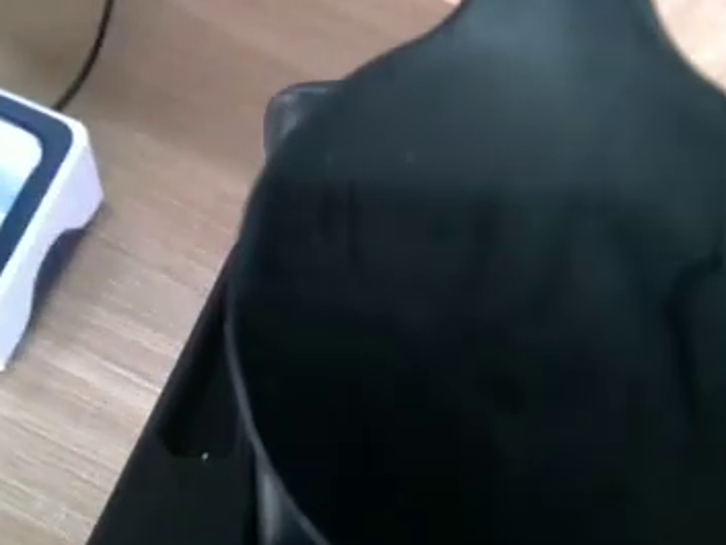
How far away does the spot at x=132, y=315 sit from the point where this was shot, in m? 0.350 m.
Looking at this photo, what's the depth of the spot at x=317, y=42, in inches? 18.0 in.
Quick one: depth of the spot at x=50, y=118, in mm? 315 mm.
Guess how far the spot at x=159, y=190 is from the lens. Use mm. 383 mm.
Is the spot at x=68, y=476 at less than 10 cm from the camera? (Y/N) N.
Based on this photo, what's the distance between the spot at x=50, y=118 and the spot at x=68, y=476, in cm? 17.1 cm.
